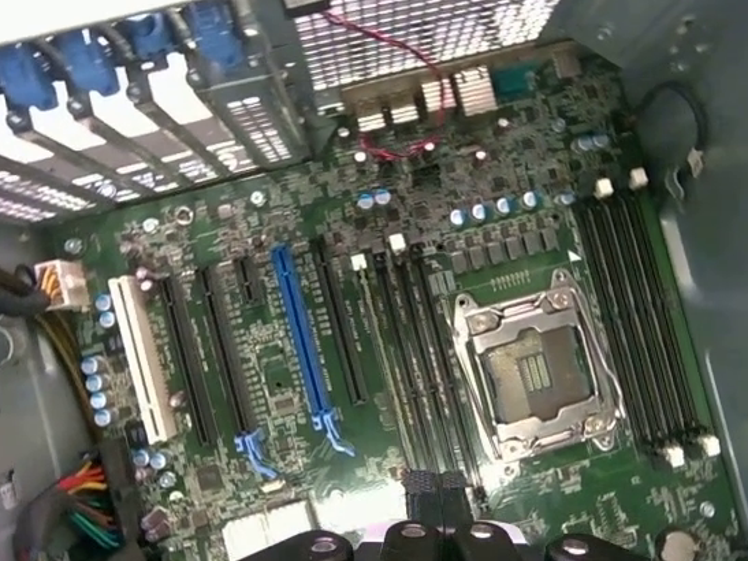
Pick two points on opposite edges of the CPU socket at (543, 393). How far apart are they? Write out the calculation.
True span ≈ 8.4 cm
Edge pixels: (520, 297), (556, 447)
Apparent span = √((556 − 520)² + (447 − 297)²) = 154 px
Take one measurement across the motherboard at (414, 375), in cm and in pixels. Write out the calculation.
True span ≈ 30.8 cm
Edge pixels: (131, 453), (679, 304)
Apparent span = √((679 − 131)² + (453 − 304)²) = 568 px
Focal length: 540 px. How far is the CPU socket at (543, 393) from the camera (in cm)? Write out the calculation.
Depth = focal length × true span ÷ apparent span = 540 × 8.4 ÷ 154 = 29.5 cm
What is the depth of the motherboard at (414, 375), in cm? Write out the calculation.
Depth = focal length × true span ÷ apparent span = 540 × 30.8 ÷ 568 = 29.3 cm
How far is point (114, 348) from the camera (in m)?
0.28
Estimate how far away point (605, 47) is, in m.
0.24
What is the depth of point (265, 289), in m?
0.29
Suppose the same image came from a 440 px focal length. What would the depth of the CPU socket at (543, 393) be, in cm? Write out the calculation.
Depth = focal length × true span ÷ apparent span = 440 × 8.4 ÷ 154 = 24.0 cm
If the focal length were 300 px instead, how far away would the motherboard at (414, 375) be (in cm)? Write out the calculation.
Depth = focal length × true span ÷ apparent span = 300 × 30.8 ÷ 568 = 16.3 cm
